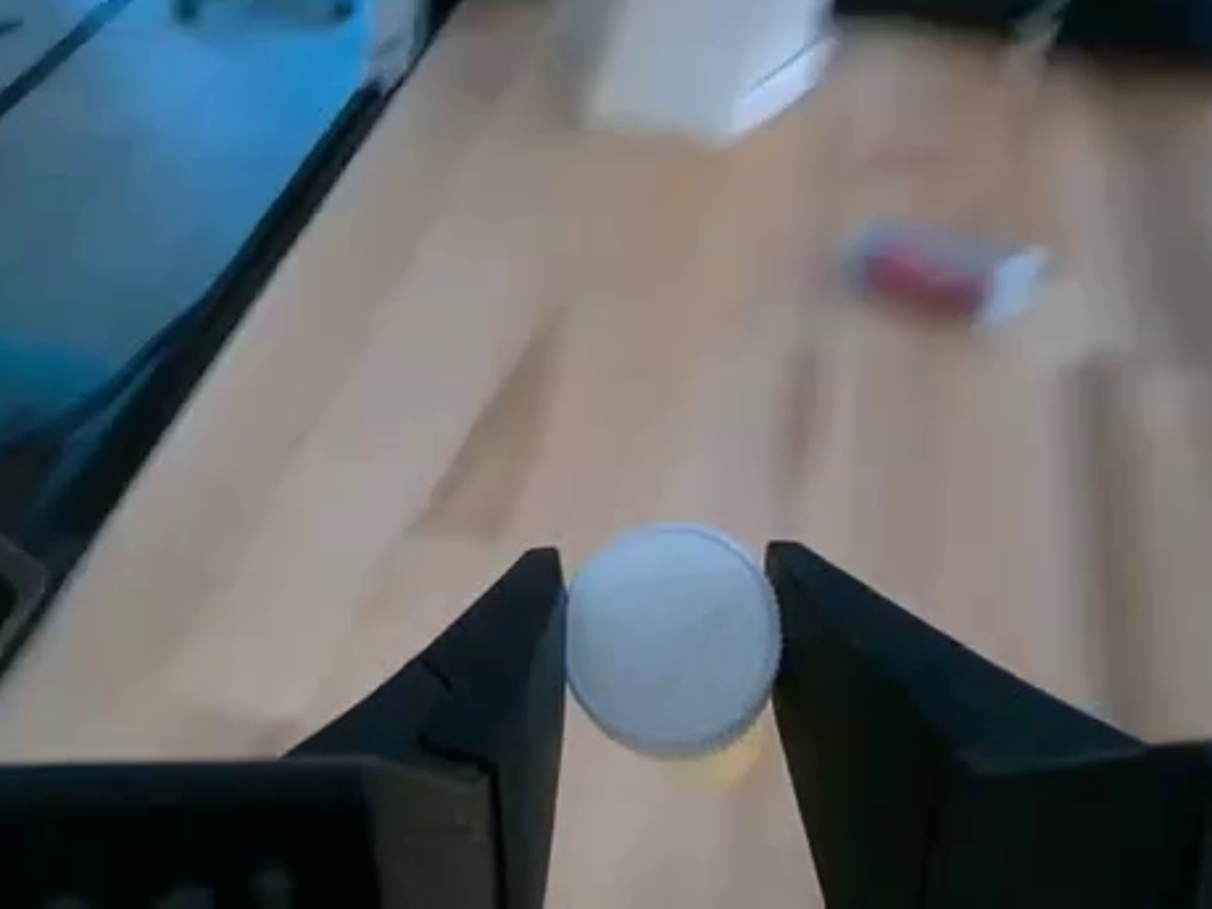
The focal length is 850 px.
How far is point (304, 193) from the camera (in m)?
0.382
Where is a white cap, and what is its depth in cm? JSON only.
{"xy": [673, 628], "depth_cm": 9.6}
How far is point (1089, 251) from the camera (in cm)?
34.9
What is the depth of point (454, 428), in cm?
30.3
